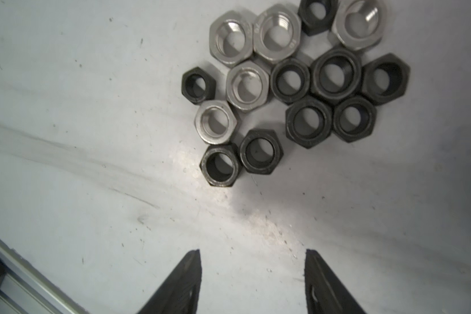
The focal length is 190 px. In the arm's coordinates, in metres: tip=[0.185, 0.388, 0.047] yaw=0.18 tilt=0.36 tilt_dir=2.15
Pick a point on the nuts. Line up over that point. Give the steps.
Nuts: pixel (315, 75)
Going straight down, the gripper lands at: (263, 227)
Offset right in the image ≈ 0.027 m
Offset up in the image ≈ 0.086 m
Image right, in the arm's axes = (cos(yaw), sin(yaw)) = (cos(0.18), sin(0.18)) = (0.984, 0.179)
Image up, in the arm's axes = (-sin(yaw), cos(yaw)) = (-0.179, 0.984)
Move = offset right · image right + offset up · image up = 0.027 · (0.984, 0.179) + 0.086 · (-0.179, 0.984) = (0.011, 0.089) m
Goal = tip + move = (0.185, 0.388) + (0.011, 0.089) = (0.196, 0.477) m
Distance to move = √(0.011² + 0.089²) = 0.090 m
Lined up before the move (within 0.02 m)? 0.090 ≥ 0.02, so no
